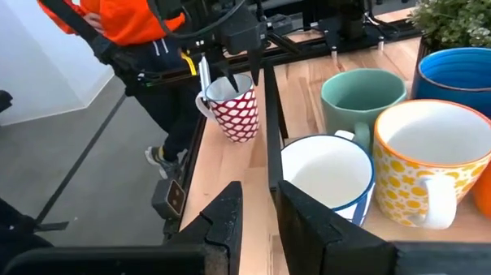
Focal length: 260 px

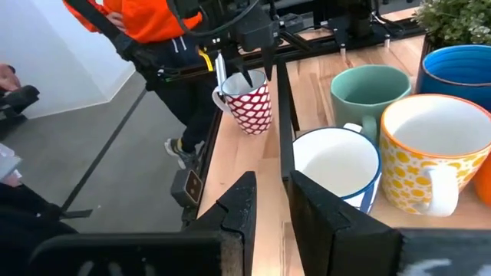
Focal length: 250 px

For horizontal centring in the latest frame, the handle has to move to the left.
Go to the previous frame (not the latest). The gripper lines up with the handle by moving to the right.
